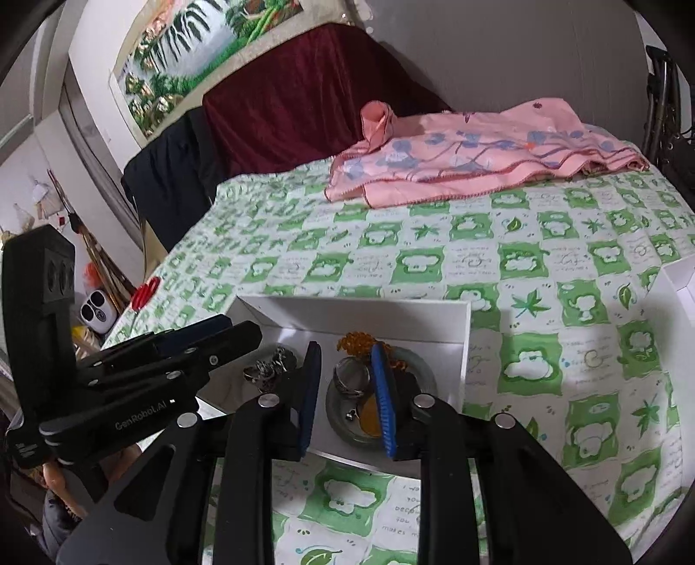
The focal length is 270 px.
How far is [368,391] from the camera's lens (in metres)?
0.154

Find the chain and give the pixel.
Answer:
(269, 370)

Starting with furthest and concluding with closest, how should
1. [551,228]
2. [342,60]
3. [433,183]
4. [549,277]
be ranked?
[342,60], [433,183], [551,228], [549,277]

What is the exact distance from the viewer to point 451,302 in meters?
0.137

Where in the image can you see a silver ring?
(350, 378)

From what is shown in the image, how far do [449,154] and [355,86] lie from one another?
219 mm

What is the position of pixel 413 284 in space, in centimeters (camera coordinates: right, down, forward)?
(5.6, -0.1, 21.5)

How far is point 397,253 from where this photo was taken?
9.74 inches

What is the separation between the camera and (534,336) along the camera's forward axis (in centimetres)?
14.2

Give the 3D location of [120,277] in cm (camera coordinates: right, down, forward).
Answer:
(-215.9, -7.4, 188.3)

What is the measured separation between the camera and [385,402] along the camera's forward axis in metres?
0.080

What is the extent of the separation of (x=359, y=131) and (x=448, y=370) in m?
0.444

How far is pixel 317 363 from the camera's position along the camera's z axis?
4.14 inches

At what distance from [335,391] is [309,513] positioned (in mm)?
85

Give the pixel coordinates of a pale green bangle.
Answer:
(424, 363)

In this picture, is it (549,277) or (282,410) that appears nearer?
(282,410)

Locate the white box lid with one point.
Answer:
(682, 283)

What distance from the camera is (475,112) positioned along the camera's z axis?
484mm

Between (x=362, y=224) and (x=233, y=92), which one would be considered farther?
(x=233, y=92)

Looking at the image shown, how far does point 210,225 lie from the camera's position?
0.506 metres

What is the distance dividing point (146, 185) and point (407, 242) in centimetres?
101.4
